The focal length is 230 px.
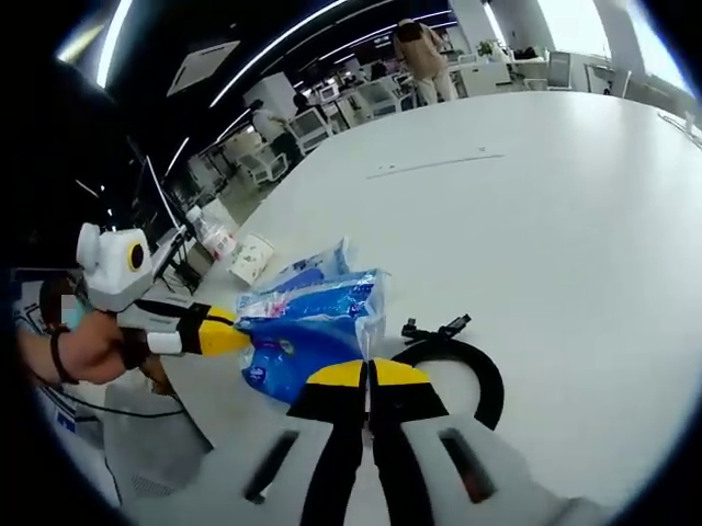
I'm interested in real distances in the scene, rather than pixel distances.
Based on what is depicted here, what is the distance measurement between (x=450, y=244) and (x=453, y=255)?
0.019 m

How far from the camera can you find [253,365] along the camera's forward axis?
0.160 m

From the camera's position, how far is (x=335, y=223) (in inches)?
16.16

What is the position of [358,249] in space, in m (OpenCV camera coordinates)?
(-0.005, -0.011, 0.328)

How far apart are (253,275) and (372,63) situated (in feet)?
10.452

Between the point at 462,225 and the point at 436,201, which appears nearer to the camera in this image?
the point at 462,225

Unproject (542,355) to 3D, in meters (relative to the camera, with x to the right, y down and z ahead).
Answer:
(0.145, 0.080, 0.131)

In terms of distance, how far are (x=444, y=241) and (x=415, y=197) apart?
0.119 m

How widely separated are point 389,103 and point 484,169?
253.0 cm

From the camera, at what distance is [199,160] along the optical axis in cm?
417.6

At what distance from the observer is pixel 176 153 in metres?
3.778

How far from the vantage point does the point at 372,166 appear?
0.526m

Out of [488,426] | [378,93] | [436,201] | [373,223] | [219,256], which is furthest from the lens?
[378,93]

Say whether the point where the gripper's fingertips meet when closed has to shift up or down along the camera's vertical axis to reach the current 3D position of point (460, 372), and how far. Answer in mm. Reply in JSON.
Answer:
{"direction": "down", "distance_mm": 39}

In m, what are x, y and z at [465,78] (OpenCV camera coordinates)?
(1.249, -2.153, 1.953)

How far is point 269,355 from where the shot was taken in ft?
0.536

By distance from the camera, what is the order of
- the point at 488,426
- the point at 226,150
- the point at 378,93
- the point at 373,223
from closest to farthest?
the point at 488,426
the point at 373,223
the point at 378,93
the point at 226,150

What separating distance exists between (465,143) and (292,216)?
430 mm

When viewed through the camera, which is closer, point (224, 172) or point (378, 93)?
point (378, 93)

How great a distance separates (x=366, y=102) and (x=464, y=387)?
3096mm

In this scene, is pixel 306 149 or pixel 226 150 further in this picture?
pixel 226 150

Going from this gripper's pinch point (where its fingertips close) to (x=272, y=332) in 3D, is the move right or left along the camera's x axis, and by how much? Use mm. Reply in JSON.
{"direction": "left", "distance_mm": 80}

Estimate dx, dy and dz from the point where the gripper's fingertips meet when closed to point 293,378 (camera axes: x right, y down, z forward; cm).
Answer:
(-6.2, 3.5, 2.2)

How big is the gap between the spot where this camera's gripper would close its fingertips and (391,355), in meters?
0.081

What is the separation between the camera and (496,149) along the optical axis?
355 mm

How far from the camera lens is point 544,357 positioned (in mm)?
129

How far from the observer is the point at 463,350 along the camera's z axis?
0.163 meters
